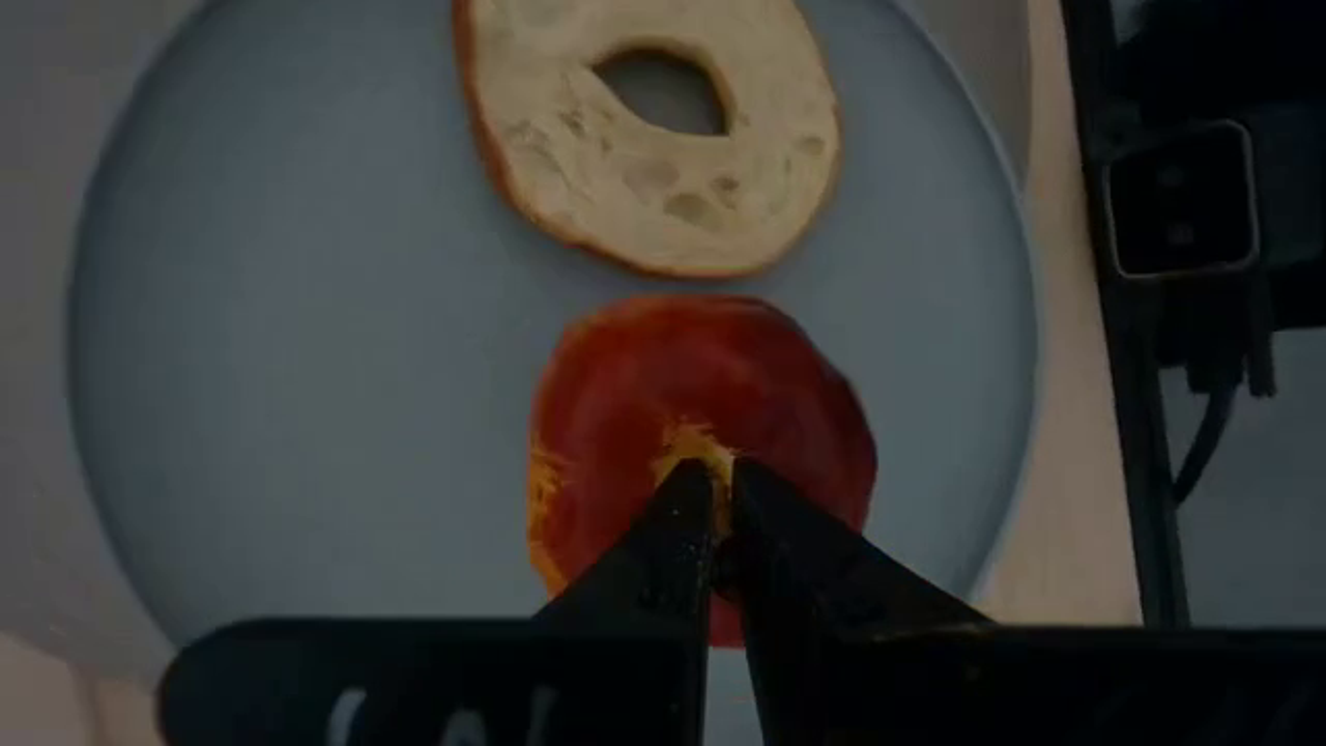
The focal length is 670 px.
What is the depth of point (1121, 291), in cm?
23.7
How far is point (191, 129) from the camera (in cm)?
17.1
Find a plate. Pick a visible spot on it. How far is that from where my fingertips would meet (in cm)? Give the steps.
Where the fingertips would meet: pixel (729, 496), depth ≈ 11.0 cm
Plate: pixel (272, 353), depth ≈ 18.0 cm
Forward = object depth − fingertip depth = 18.0 − 11.0 = 7.0 cm
Right of the fingertips ≈ -11.7 cm
Down from the fingertips ≈ -2.6 cm
Straight-line distance = √(forward² + right² + down²) = √(7.0² + (-11.7)² + (-2.6)²) = 13.9 cm
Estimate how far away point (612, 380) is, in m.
0.12
